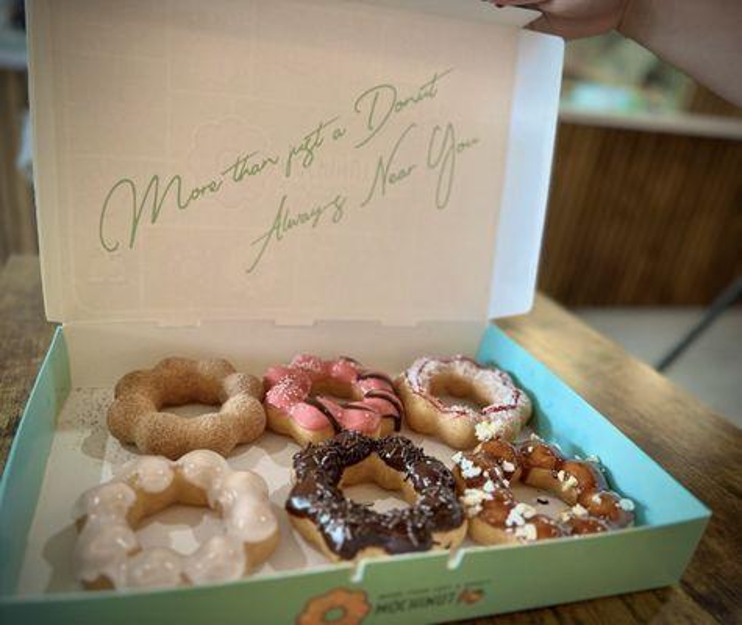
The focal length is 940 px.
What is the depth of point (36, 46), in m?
0.488
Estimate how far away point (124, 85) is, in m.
0.514
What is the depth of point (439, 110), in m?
0.577
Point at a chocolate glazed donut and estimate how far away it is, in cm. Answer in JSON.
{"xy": [360, 519], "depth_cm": 44.8}
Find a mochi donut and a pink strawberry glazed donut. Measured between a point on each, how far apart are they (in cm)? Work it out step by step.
Mochi donut: pixel (156, 494), depth: about 46.7 cm
Pink strawberry glazed donut: pixel (330, 399), depth: about 59.4 cm
Gap in the image plane: about 8.8 cm
Depth gap = 59.4 - 46.7 = 12.7 cm
Total distance = sqrt(gap in the image plane^2 + depth gap^2) = sqrt(8.8^2 + 12.7^2) = 15.5 cm
